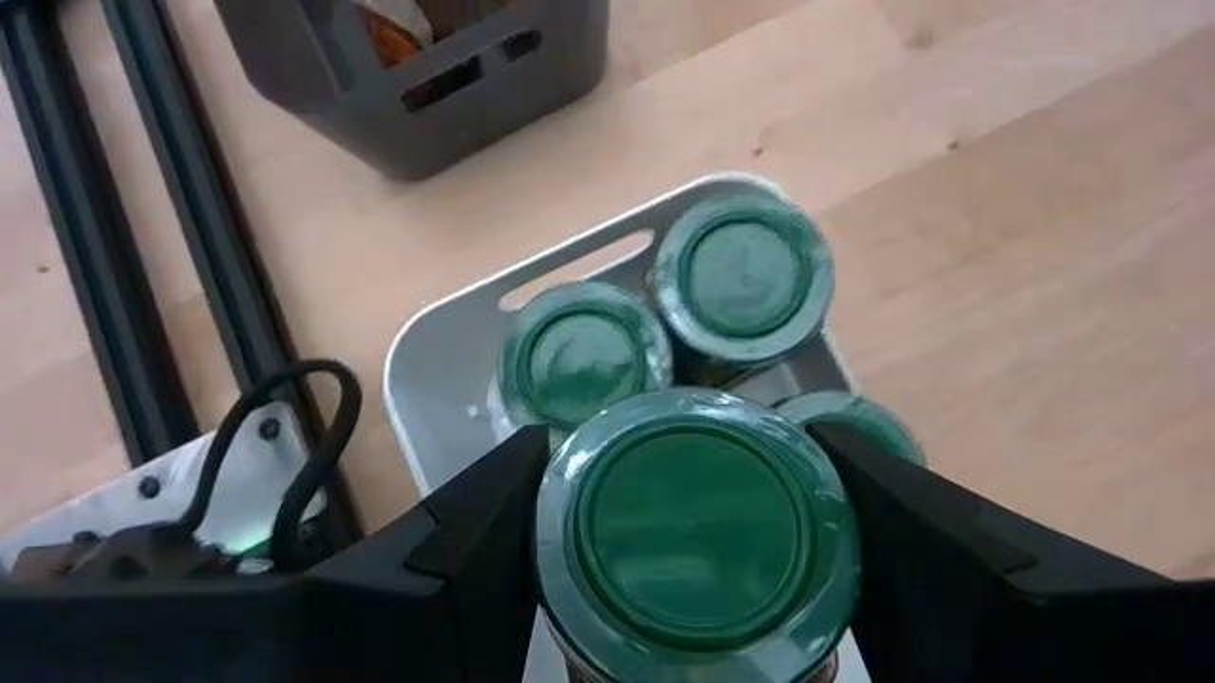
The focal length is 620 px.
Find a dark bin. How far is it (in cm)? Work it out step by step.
Pixel: (414, 112)
Edges: (259, 90), (589, 90)
Apparent span = 589 - 259 = 330 px
Physical span: about 13.3 cm
Depth = focal length * physical span / apparent span = 620 * 13.3 / 330 = 25.0 cm
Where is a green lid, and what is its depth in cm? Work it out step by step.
Pixel: (583, 351)
Edges: (500, 386), (654, 316)
Apparent span = sqrt((654 - 500)^2 + (386 - 316)^2) = 169 px
Physical span: about 4.2 cm
Depth = focal length * physical span / apparent span = 620 * 4.2 / 169 = 15.4 cm
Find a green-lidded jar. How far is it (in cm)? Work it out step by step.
Pixel: (697, 543)
Edges: (536, 535), (857, 535)
Apparent span = 857 - 536 = 321 px
Physical span: about 4.2 cm
Depth = focal length * physical span / apparent span = 620 * 4.2 / 321 = 8.1 cm
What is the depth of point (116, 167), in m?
0.30
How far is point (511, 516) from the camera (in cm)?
7.6
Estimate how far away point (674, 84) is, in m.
0.28
